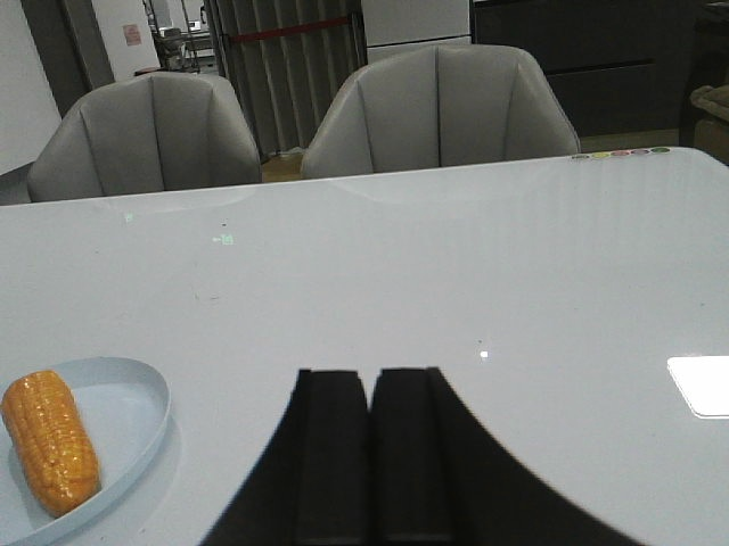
which of the plate at (142, 398) and the spot at pixel (457, 463) does the camera see from farther away
Answer in JSON.
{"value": "plate at (142, 398)"}
which of the spot at pixel (301, 496) and the corn at (49, 439) does the camera see from farther away
Answer in JSON.
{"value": "corn at (49, 439)"}
which of the spot at pixel (497, 104) and the spot at pixel (522, 495) does the camera see from farther away
Answer in JSON.
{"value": "spot at pixel (497, 104)"}
which of the spot at pixel (234, 133) and the spot at pixel (515, 330) does the camera see from farther away
Answer in JSON.
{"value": "spot at pixel (234, 133)"}
What is the distance between the camera and the spot at pixel (120, 127)? [millimeters] Answer in JSON.
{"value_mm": 1220}
